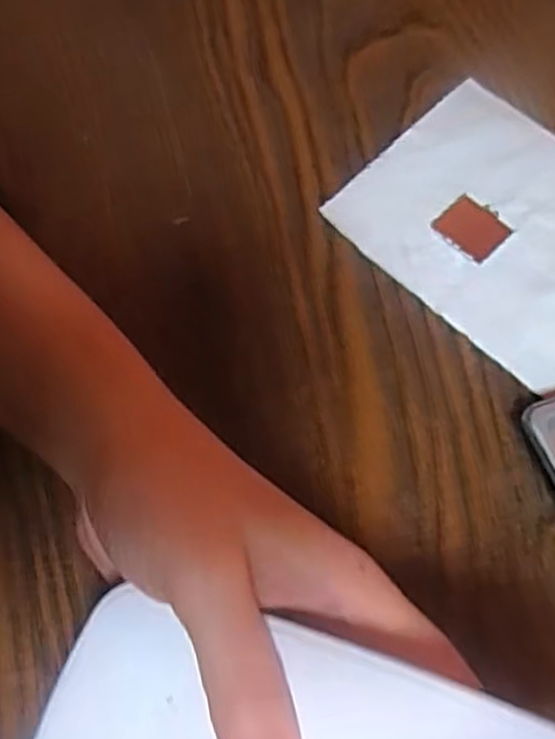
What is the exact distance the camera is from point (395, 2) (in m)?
0.379

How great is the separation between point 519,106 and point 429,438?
16.2 centimetres

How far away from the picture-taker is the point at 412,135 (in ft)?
1.150

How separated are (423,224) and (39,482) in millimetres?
190

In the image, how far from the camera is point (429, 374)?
314mm

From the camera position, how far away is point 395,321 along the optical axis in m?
0.321

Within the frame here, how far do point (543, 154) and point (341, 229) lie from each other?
95 millimetres

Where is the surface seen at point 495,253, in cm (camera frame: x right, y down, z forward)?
(8.7, -4.8, 33.4)

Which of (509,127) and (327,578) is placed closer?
(327,578)

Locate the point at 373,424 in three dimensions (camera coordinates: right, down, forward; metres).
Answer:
(0.035, 0.021, 0.304)

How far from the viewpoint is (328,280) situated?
32.6 centimetres

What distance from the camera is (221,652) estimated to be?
171 mm

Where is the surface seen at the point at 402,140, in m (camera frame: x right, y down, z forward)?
(0.052, -0.100, 0.349)

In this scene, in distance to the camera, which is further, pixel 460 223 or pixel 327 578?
pixel 460 223

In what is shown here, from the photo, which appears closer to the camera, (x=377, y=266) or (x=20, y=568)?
(x=20, y=568)

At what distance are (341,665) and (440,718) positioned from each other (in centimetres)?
2.2

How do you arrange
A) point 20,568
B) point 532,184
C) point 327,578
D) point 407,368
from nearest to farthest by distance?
1. point 327,578
2. point 20,568
3. point 407,368
4. point 532,184

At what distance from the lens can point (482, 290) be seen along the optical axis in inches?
12.90

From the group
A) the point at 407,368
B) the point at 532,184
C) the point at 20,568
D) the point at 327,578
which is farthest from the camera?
the point at 532,184

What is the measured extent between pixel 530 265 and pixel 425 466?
3.84 inches

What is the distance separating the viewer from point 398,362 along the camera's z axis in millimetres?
315

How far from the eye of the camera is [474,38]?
38.1 cm

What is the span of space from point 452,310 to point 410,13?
0.155 metres
